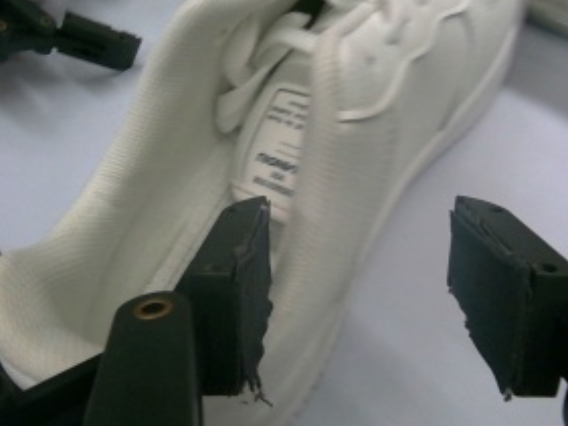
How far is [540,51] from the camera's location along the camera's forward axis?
0.212 metres

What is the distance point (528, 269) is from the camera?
0.069 m

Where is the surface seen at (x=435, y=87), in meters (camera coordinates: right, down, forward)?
(0.059, -0.048, 0.164)

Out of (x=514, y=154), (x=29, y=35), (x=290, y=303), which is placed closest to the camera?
(x=290, y=303)

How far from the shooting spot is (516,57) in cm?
21.4

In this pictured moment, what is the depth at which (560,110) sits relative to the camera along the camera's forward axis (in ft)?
0.642

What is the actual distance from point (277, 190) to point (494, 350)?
106 millimetres

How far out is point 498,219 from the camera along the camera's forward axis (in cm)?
8.7

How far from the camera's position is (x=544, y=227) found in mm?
174

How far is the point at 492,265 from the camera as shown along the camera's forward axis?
3.11 inches

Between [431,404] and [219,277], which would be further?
[431,404]

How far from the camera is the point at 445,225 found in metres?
0.184

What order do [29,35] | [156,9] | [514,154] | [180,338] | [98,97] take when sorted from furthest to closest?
[156,9] > [98,97] > [29,35] > [514,154] > [180,338]

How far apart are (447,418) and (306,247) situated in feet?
0.267

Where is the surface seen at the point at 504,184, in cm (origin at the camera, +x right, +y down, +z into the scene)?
(9.7, -1.2, 18.6)

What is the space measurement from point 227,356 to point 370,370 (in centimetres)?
10.7

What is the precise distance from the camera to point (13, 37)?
0.224m

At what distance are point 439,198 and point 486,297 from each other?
114mm

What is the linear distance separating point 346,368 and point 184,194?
9.5cm

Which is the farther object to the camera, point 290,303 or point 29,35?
point 29,35

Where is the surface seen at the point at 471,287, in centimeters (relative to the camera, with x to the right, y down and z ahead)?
(3.9, 1.5, 8.8)

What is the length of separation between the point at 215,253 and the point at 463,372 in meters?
0.122

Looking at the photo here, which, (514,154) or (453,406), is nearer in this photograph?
(453,406)
